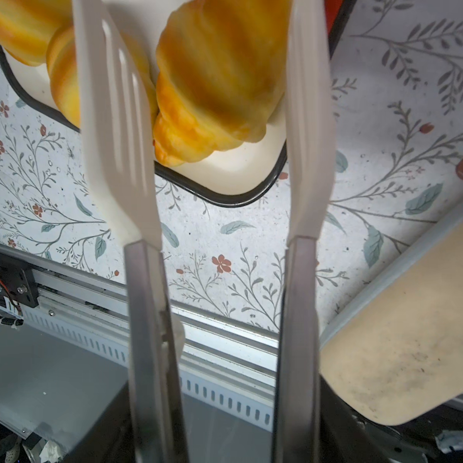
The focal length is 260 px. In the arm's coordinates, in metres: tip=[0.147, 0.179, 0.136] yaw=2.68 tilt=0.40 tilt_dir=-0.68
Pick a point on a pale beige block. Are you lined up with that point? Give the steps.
Pale beige block: pixel (461, 300)
Spot straight below the gripper: (290, 236)
Gap right in the image: about 0.097 m
Gap up in the image: about -0.001 m
Image right, in the arm's axes = (cos(yaw), sin(yaw)) = (cos(2.68), sin(2.68)) = (-0.895, 0.445)
Image up, in the arm's axes = (-sin(yaw), cos(yaw)) = (-0.445, -0.895)
Move = gap right * image right + gap up * image up = 0.097 * (-0.895, 0.445) + (-0.001) * (-0.445, -0.895) = (-0.086, 0.044) m
Target = tip + move = (0.147, 0.179) + (-0.086, 0.044) = (0.061, 0.223) m
Distance to move = sqrt((-0.086)^2 + 0.044^2) = 0.097 m
Lined up (within 0.02 m)? 0.097 >= 0.02, so no
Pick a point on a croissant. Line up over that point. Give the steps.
Croissant: pixel (216, 80)
Spot straight below the gripper: (290, 236)
Gap right in the image: about -0.037 m
Gap up in the image: about 0.098 m
Image right, in the arm's axes = (cos(yaw), sin(yaw)) = (cos(2.68), sin(2.68)) = (-0.895, 0.445)
Image up, in the arm's axes = (-sin(yaw), cos(yaw)) = (-0.445, -0.895)
Move = gap right * image right + gap up * image up = -0.037 * (-0.895, 0.445) + 0.098 * (-0.445, -0.895) = (-0.010, -0.104) m
Target = tip + move = (0.147, 0.179) + (-0.010, -0.104) = (0.137, 0.075) m
Distance to move = sqrt((-0.010)^2 + (-0.104)^2) = 0.104 m
Lined up already (within 0.02 m)? 0.104 >= 0.02, so no
